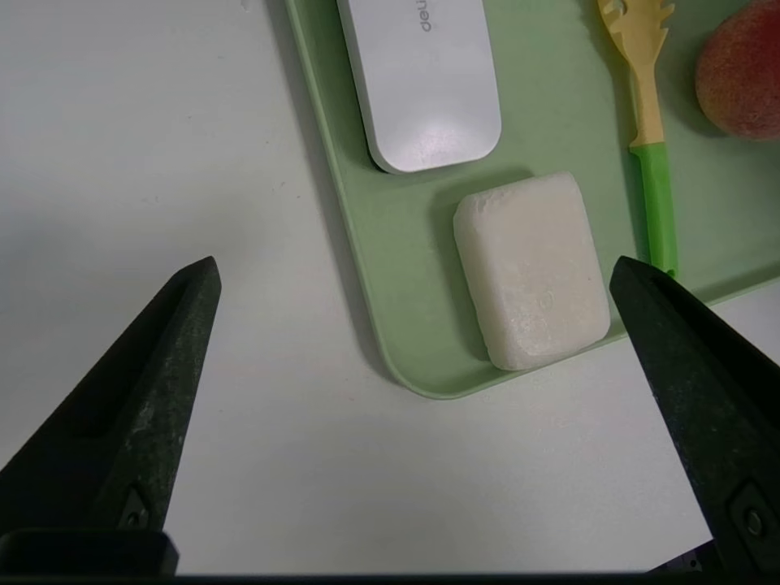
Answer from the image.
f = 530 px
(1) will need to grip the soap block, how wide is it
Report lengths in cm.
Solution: about 6.3 centimetres
